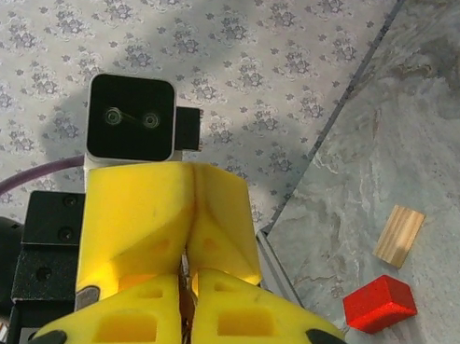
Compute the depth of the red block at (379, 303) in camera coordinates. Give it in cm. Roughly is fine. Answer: I'd estimate 33 cm.
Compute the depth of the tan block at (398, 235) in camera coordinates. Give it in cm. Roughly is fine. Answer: I'd estimate 37 cm.
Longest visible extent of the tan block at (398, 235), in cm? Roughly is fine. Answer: Roughly 6 cm at its longest.
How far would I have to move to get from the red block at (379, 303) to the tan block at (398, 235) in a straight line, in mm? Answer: About 75 mm, straight-line.
